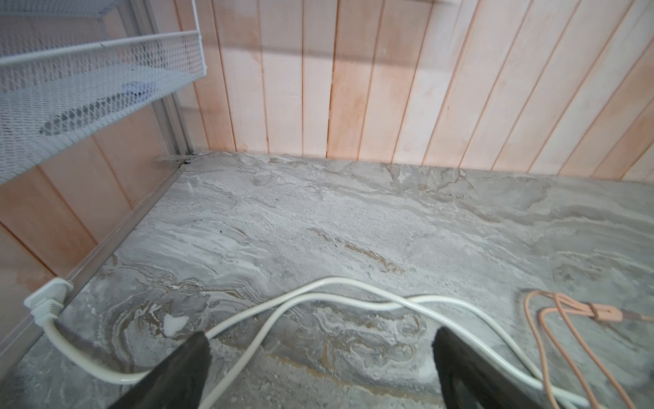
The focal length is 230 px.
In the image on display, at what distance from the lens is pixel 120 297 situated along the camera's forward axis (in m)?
0.219

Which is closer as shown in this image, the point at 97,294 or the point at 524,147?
the point at 97,294

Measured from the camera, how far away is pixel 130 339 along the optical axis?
7.59 inches

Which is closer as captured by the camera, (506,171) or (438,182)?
(438,182)

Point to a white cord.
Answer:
(319, 297)

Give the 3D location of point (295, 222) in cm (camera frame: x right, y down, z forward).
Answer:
(-3.5, 1.7, 30.9)

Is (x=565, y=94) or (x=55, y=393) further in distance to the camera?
(x=565, y=94)

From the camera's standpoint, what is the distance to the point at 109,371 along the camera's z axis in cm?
16.9

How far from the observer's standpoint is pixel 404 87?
1.332 feet

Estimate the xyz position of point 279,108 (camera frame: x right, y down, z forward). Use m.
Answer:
(-0.080, -0.176, 0.432)

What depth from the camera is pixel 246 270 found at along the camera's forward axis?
25.0cm

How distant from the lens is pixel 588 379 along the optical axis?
19.1 centimetres

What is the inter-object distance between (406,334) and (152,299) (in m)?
0.241

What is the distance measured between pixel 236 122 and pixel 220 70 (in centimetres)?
8.4

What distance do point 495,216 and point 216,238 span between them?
1.286 ft

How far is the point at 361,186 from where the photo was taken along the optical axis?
14.85 inches

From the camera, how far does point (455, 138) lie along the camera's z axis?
454mm

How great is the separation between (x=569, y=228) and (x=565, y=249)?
0.183 ft
